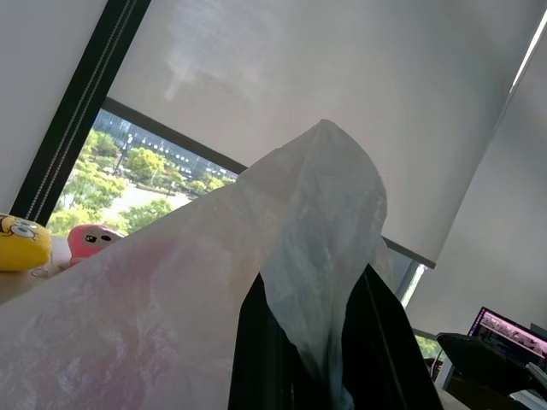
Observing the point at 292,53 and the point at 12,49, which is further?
the point at 292,53

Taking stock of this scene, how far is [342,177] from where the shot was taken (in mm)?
85

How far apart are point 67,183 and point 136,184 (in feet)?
0.454

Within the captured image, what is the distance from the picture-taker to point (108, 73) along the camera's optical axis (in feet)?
2.037

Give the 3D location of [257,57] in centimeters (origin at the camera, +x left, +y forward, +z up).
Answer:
(4.2, 79.7, 35.1)

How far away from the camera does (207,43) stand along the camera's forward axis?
2.390ft

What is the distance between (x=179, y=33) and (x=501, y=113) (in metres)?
1.253

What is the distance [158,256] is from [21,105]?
572 mm

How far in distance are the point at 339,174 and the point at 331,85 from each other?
899mm

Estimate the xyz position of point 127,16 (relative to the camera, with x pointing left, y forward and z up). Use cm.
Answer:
(26.3, 59.1, 33.6)

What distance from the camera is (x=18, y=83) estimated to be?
0.524 m

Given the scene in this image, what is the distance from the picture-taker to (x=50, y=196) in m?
0.616

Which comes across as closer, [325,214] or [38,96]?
[325,214]

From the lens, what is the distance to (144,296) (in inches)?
5.15

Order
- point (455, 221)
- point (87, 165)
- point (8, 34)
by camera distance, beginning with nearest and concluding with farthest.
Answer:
point (8, 34), point (87, 165), point (455, 221)

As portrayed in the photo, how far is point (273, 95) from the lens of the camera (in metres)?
0.846

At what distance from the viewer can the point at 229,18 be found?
72.6cm

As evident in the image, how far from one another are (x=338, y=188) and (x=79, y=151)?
0.674 meters

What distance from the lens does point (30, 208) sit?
23.38 inches

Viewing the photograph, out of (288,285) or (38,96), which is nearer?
(288,285)

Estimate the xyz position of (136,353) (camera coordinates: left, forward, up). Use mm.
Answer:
(53, 126, -57)

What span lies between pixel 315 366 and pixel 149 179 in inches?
30.81

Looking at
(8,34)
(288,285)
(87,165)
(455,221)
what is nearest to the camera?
(288,285)
